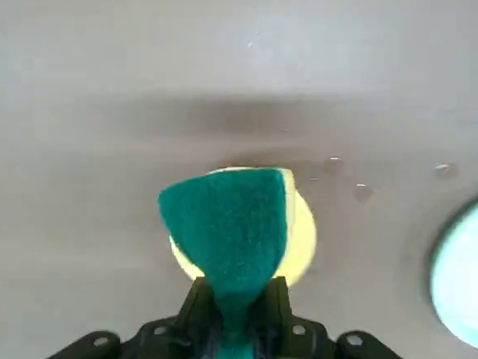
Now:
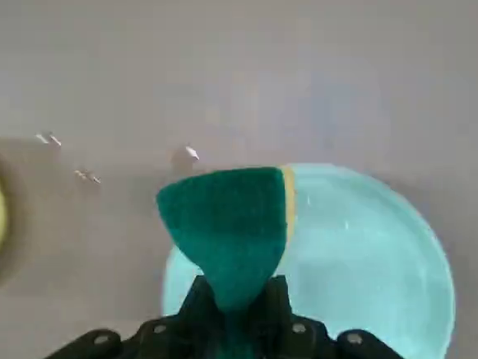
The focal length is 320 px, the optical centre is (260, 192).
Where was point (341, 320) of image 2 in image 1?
out of view
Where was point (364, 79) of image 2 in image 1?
out of view
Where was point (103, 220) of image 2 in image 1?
[369, 219]
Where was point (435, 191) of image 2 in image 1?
out of view
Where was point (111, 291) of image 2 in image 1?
[369, 268]
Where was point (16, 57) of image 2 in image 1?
[307, 98]
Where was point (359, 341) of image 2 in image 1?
on the gripper
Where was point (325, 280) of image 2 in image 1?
out of view
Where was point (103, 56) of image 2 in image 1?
[383, 95]
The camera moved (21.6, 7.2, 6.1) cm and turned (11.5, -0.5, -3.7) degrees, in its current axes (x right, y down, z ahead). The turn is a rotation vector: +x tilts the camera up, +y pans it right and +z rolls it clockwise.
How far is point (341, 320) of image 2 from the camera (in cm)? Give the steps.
Same point in image 1: out of view, so can't triangulate
Depth by eye ≈ 21.9 cm
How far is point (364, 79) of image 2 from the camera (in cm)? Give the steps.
Same point in image 1: out of view, so can't triangulate
Depth by eye ≈ 20.4 cm
